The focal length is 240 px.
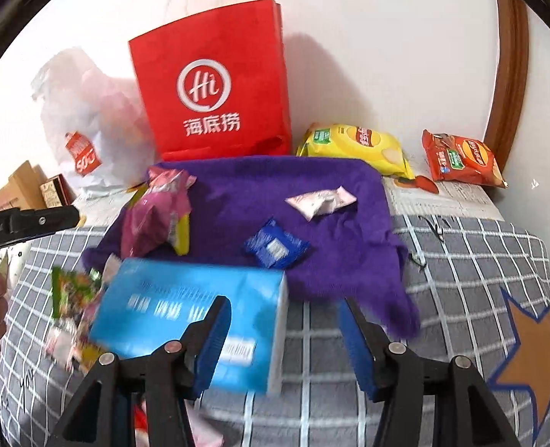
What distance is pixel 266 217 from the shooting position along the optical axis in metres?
0.29

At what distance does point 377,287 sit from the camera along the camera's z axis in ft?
0.56

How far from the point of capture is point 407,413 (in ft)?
0.13

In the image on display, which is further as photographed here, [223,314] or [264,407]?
[264,407]

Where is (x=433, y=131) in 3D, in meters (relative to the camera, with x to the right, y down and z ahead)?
(0.331, -0.202, 0.388)

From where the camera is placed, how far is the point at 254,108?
1.009 ft

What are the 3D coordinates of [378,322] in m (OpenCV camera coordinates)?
(0.090, 0.086, 0.179)

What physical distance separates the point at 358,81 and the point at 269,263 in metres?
0.37

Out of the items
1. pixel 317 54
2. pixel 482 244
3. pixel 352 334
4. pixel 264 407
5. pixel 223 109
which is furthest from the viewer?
pixel 317 54

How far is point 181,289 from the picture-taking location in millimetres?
156

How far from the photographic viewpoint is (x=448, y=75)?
0.994 ft

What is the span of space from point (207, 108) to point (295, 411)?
379 mm

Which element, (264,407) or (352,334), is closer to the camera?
(352,334)

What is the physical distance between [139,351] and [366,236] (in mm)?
222

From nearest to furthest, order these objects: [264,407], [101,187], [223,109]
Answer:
1. [264,407]
2. [223,109]
3. [101,187]

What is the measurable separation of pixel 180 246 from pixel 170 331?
0.426ft

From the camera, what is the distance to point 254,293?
152mm

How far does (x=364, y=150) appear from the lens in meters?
0.34

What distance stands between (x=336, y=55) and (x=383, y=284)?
15.43 inches

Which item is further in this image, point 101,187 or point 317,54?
point 101,187

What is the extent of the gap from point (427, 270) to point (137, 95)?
0.57 m

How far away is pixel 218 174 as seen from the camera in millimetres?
354

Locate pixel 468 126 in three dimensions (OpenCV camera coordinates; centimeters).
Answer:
(42.2, -22.9, 35.8)
